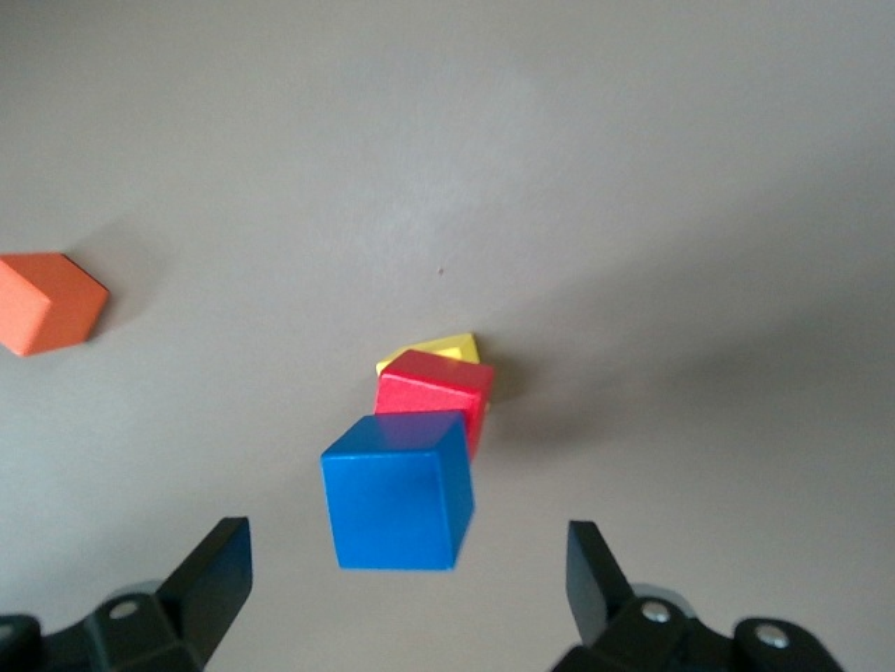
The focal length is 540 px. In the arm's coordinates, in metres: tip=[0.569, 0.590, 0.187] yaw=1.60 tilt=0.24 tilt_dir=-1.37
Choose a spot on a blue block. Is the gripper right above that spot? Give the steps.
Blue block: at (396, 472)
Where the gripper would land: (451, 470)
Offset right in the picture ≈ -0.019 m
Offset up in the picture ≈ 0.003 m
Picture right, in the arm's axes = (cos(yaw), sin(yaw)) = (cos(1.60), sin(1.60)) = (-0.029, 1.000)
Picture up, in the arm's axes = (-sin(yaw), cos(yaw)) = (-1.000, -0.029)
Move = offset right × picture right + offset up × picture up = -0.019 × (-0.029, 1.000) + 0.003 × (-1.000, -0.029) = (-0.002, -0.019) m
Target = tip + move = (0.569, 0.590) + (-0.002, -0.019) = (0.567, 0.571) m
Length of the move = √((-0.002)² + (-0.019)²) = 0.019 m
Lined up (within 0.02 m)? 0.019 < 0.02, so yes
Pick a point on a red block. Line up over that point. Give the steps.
Red block: at (424, 381)
Where the gripper would land: (451, 470)
Offset right in the picture ≈ -0.020 m
Offset up in the picture ≈ 0.027 m
Picture right, in the arm's axes = (cos(yaw), sin(yaw)) = (cos(1.60), sin(1.60)) = (-0.029, 1.000)
Picture up, in the arm's axes = (-sin(yaw), cos(yaw)) = (-1.000, -0.029)
Move = offset right × picture right + offset up × picture up = -0.020 × (-0.029, 1.000) + 0.027 × (-1.000, -0.029) = (-0.026, -0.021) m
Target = tip + move = (0.569, 0.590) + (-0.026, -0.021) = (0.543, 0.569) m
Length of the move = √((-0.026)² + (-0.021)²) = 0.033 m
Lined up before the move (within 0.02 m)? 0.033 ≥ 0.02, so no
